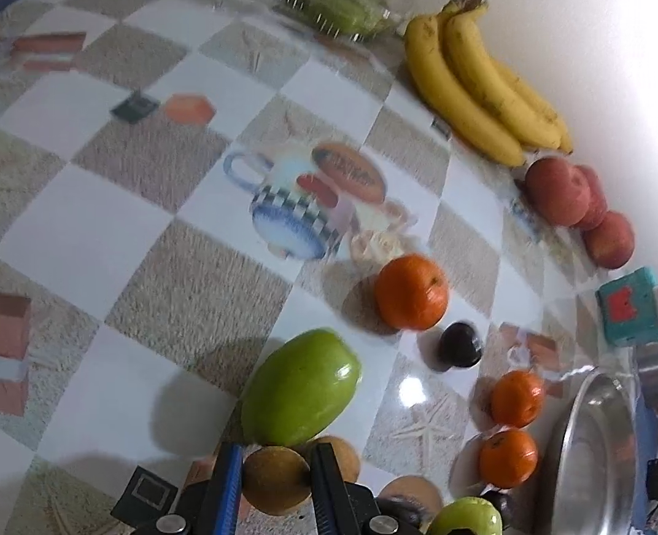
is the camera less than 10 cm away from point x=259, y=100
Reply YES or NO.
NO

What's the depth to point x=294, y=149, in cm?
The depth of point x=294, y=149 is 21.9 cm.

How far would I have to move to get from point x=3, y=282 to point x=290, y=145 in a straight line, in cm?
From point x=3, y=282 to point x=290, y=145 it is 16.9 cm.

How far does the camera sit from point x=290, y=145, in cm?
Seen from the camera, point x=290, y=145 lies at a depth of 21.8 cm.

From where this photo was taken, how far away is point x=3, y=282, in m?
Point x=3, y=282 lies at roughly 0.117 m from the camera.

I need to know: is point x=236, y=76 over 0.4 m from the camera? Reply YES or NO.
NO

